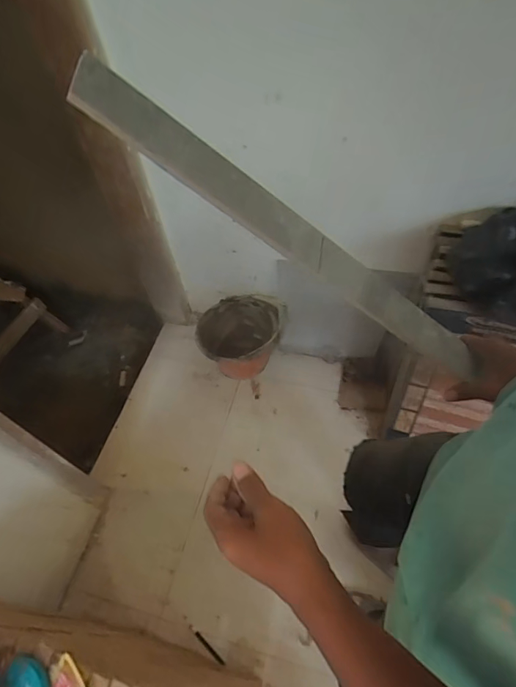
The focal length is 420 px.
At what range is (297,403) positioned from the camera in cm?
148.8

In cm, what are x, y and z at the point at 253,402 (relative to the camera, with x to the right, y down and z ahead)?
(-1.7, 20.9, 150.0)

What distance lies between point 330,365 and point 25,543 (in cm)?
107.7

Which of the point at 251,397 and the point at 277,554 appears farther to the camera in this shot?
the point at 251,397

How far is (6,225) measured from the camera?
1.76 metres

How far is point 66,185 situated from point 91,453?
1150 mm

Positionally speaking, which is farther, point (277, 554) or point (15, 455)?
point (15, 455)

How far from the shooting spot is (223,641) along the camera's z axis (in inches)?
44.36

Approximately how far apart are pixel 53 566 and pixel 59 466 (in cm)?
31.7

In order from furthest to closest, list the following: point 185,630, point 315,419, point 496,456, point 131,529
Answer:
point 315,419 → point 131,529 → point 185,630 → point 496,456

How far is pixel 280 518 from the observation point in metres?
0.35

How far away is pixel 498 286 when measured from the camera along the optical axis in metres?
0.82

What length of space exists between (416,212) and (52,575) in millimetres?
1365

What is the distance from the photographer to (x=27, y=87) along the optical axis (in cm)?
119.6

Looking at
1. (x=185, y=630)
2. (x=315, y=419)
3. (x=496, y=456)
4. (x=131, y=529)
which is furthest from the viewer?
(x=315, y=419)

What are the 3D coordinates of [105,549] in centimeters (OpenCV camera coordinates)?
(-46.2, 62.4, 128.0)

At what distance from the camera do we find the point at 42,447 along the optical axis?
3.297ft

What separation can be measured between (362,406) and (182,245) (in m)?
0.81

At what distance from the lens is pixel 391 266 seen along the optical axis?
1.25 metres

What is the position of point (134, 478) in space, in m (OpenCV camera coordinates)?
(-0.409, 0.448, 1.401)

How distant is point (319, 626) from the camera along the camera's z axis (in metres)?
0.31

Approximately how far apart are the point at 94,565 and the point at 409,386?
3.443 ft

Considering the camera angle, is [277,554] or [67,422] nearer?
[277,554]
